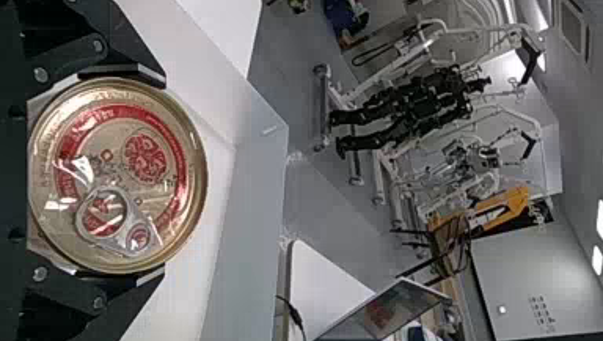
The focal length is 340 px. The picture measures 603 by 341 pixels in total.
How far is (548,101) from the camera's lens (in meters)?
5.49

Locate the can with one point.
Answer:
[116,175]

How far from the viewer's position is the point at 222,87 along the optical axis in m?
0.40

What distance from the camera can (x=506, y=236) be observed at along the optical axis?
7.09m

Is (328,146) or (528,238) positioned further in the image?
(528,238)

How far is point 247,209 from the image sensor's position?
398mm

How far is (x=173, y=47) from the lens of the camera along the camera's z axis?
358mm

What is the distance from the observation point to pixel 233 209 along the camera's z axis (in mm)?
412

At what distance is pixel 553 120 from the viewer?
533.6 centimetres

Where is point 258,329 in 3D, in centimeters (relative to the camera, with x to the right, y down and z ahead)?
(-3.8, 14.0, 30.1)

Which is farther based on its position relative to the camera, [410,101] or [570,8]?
[570,8]

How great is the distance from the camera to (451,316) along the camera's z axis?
430.9 centimetres

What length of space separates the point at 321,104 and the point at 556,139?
14.706 feet

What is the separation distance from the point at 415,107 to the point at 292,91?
40.79 inches

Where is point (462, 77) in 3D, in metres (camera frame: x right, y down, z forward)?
(1.314, -0.758, 2.735)

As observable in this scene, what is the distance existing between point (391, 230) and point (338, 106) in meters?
1.58

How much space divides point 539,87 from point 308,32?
425.0 cm

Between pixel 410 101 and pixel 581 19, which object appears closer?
pixel 410 101
